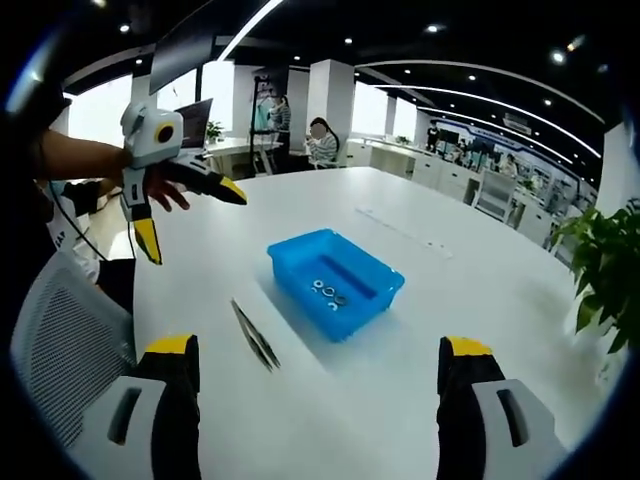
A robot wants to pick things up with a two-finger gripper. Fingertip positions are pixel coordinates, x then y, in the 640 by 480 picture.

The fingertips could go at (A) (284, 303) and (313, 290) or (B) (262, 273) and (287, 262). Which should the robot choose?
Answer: A

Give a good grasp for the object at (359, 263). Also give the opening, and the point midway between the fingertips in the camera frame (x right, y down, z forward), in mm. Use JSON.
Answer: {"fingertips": [[364, 299], [391, 322]], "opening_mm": 49, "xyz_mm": [72, 84, 252]}

